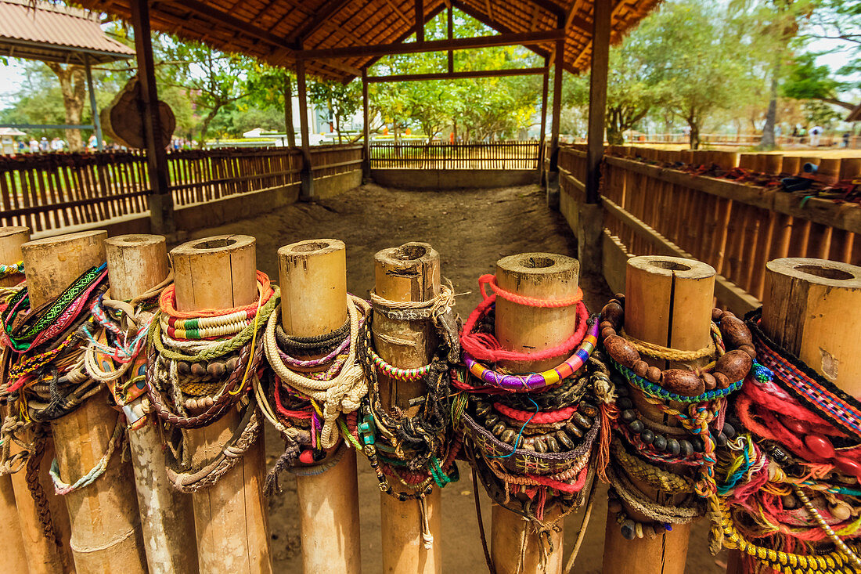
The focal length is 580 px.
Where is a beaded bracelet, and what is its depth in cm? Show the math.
Location: (681, 377)
Edges: (603, 344), (750, 366)
Size in pixels = √((750 − 603)² + (366 − 344)²) = 149 px
True size ≈ 7.8 cm
Depth = focal length × true size ÷ size in pixels = 580 × 7.8 ÷ 149 = 30.4 cm
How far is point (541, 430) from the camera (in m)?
0.33
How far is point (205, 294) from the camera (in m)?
0.36
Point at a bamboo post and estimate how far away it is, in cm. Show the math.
Location: (88, 427)
Edges: (58, 236), (112, 570)
Size in pixels = √((112 − 58)² + (570 − 236)²) = 338 px
True size ≈ 25.3 cm
Depth = focal length × true size ÷ size in pixels = 580 × 25.3 ÷ 338 = 43.4 cm
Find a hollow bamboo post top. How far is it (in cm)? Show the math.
Location: (535, 318)
Edges: (526, 370), (543, 254)
Size in pixels = √((543 − 526)² + (370 − 254)²) = 117 px
True size ≈ 6.5 cm
Depth = focal length × true size ÷ size in pixels = 580 × 6.5 ÷ 117 = 32.2 cm
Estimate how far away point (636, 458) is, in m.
0.33
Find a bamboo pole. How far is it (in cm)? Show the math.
Location: (146, 439)
Edges: (128, 236), (170, 572)
Size in pixels = √((170 − 128)² + (572 − 236)²) = 339 px
True size ≈ 24.5 cm
Depth = focal length × true size ÷ size in pixels = 580 × 24.5 ÷ 339 = 41.9 cm
